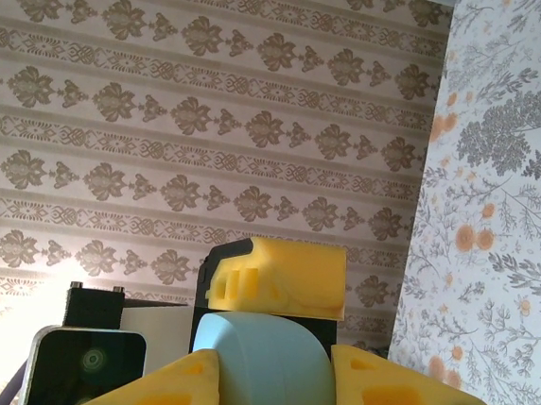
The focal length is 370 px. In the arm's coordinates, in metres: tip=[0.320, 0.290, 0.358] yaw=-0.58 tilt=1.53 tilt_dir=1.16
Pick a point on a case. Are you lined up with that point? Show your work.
Case: at (268, 388)
Spot straight below the gripper: right of the image
Offset right in the image ≈ 0.011 m (measured parallel to the ground, though from here the point appears left of the landing spot)
Offset up in the image ≈ -0.013 m
Image right, in the arm's axes = (cos(yaw), sin(yaw)) = (cos(-0.58), sin(-0.58)) = (0.836, -0.548)
Image up, in the arm's axes = (-sin(yaw), cos(yaw)) = (0.548, 0.836)
Move = offset right × image right + offset up × image up = 0.011 × (0.836, -0.548) + (-0.013) × (0.548, 0.836) = (0.002, -0.017) m
Goal = tip + move = (0.320, 0.290) + (0.002, -0.017) = (0.322, 0.273) m
Distance to move = √(0.002² + (-0.017)²) = 0.017 m
Lined up (within 0.02 m)? 0.017 < 0.02, so yes
